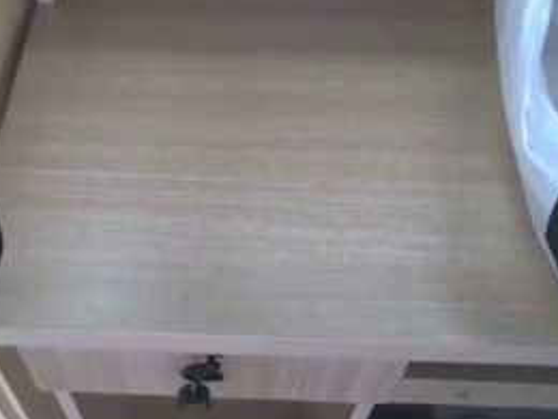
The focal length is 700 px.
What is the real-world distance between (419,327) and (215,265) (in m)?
0.138

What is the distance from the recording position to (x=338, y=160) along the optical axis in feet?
1.799

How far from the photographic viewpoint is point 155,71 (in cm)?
58.8

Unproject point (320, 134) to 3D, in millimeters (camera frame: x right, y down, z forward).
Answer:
(29, -56, 563)

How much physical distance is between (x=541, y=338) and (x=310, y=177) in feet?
0.621

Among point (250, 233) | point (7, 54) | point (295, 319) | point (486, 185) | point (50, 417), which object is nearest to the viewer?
point (295, 319)

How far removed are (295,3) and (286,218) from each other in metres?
0.240

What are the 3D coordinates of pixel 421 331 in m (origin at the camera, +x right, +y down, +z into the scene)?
(0.089, 0.079, 0.465)

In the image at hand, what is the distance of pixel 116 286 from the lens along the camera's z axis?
1.525 ft

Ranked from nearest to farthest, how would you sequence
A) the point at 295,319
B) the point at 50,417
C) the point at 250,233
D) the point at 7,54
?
1. the point at 295,319
2. the point at 250,233
3. the point at 7,54
4. the point at 50,417

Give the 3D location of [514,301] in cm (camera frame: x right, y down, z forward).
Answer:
(15.2, 6.2, 48.7)

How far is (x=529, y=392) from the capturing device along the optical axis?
1.853ft

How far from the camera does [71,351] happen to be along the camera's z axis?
0.491 meters

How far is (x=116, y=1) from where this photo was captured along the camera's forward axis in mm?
639

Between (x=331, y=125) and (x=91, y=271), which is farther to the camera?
(x=331, y=125)

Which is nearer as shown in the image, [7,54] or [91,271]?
[91,271]

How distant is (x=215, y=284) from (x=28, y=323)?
123 millimetres

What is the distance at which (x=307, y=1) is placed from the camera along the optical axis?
2.170ft

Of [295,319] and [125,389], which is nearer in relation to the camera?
[295,319]

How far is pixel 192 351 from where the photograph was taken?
46.3 centimetres

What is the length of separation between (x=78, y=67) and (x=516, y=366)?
1.339ft

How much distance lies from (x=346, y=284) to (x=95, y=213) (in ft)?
0.592

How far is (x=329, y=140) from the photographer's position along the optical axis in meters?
0.559
